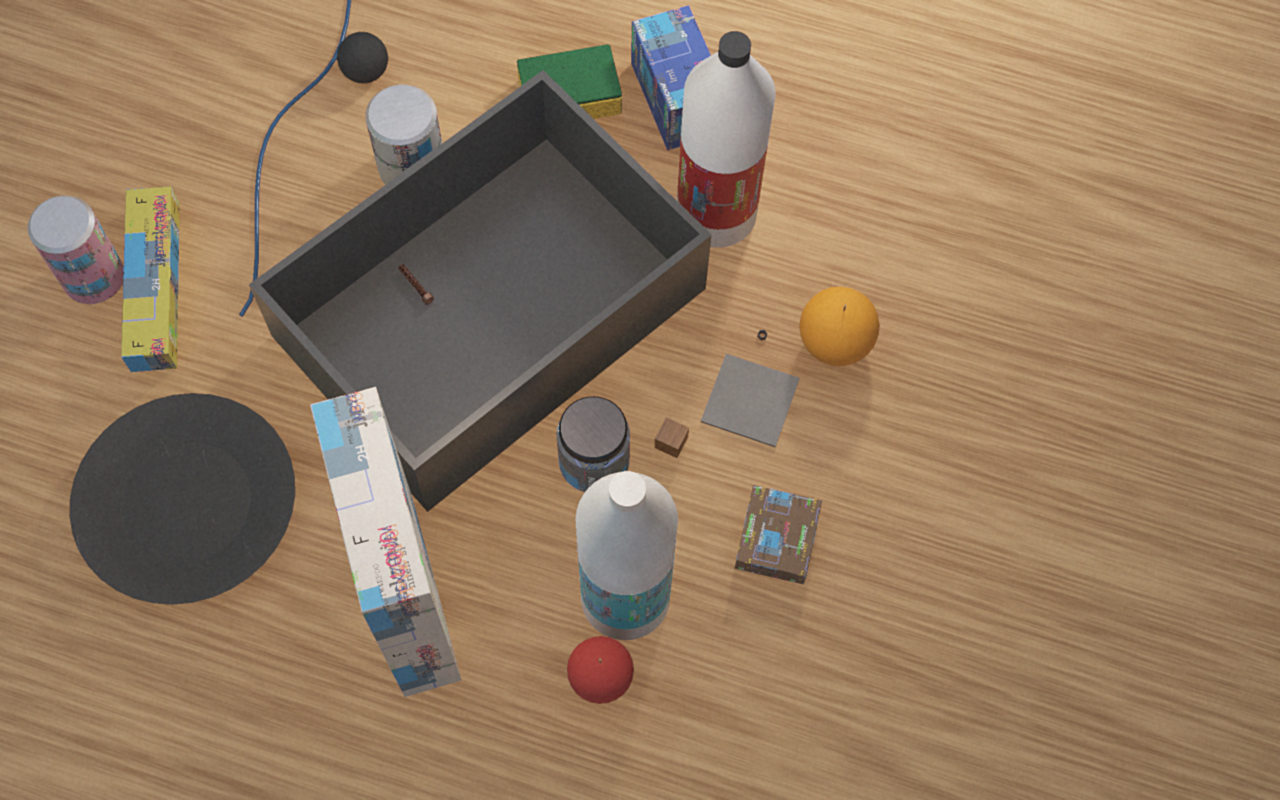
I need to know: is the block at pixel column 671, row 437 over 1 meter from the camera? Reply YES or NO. YES
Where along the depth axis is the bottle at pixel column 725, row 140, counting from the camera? 1.61 meters
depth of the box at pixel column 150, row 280 1.74 meters
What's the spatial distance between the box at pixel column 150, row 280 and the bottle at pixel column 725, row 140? 0.62 meters
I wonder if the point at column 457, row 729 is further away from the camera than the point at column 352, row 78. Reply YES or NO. NO
